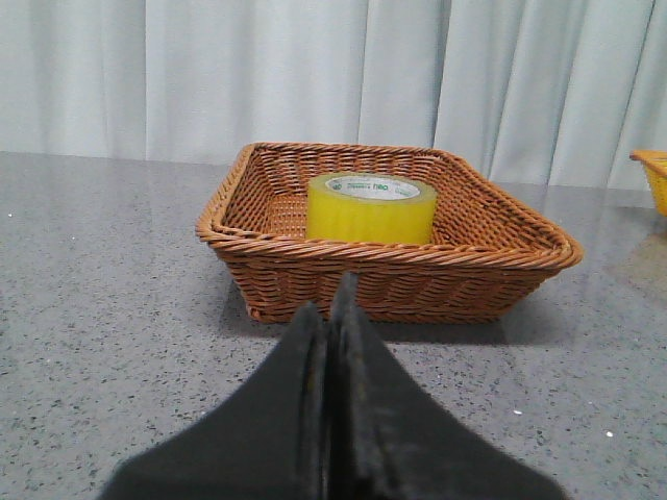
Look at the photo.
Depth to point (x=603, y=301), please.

40.6 cm

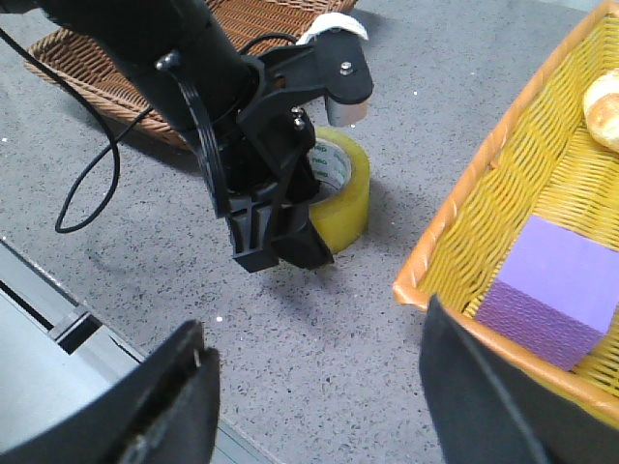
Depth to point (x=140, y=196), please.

43.8 cm

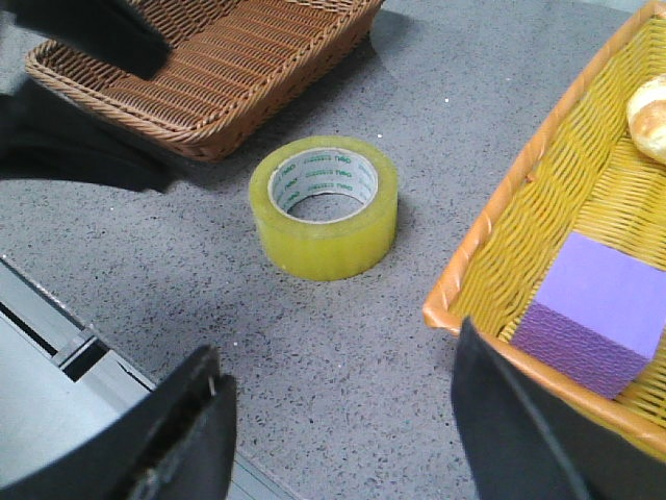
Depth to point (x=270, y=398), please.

32.3 cm

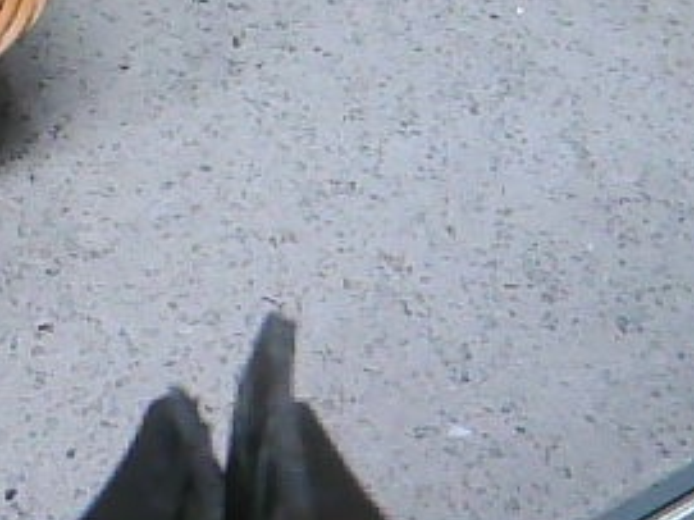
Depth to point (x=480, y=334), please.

31.6 cm

